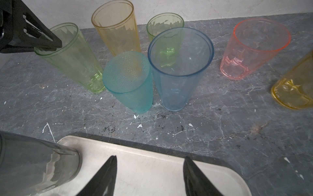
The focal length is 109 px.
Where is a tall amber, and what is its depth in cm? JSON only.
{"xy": [116, 27], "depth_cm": 18.9}
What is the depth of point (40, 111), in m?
0.31
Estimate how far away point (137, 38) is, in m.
0.24
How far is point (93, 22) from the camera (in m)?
0.21
